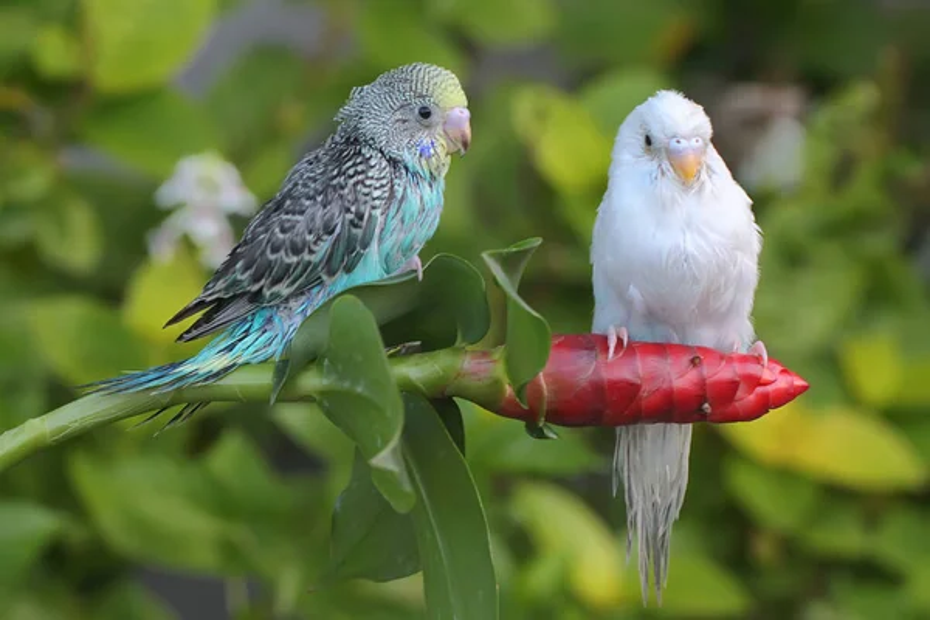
Prompt: Work out how far the blue budgerigar near 329,225 is from the white budgerigar near 670,290. Measure in meters. Digits only.
Response: 0.127

Prompt: the depth at the blue budgerigar near 329,225, in meters? Digits only.
Response: 0.578

Prompt: How far does the camera sit from the white budgerigar near 670,290, in meters? Digits only.
Response: 0.617

Prompt: How far from the camera would you say pixel 668,254 is, in meters? Digits only.
Response: 0.613

Prompt: Estimate the camera's range to pixel 625,185. Measure in meters. Digits only.
Response: 0.626

Prompt: How much distance separates the camera from pixel 640,402, in meters? Digits only.
Response: 0.541

Prompt: depth from camera for pixel 267,324
Measure in meters. Digits only.
Response: 0.578

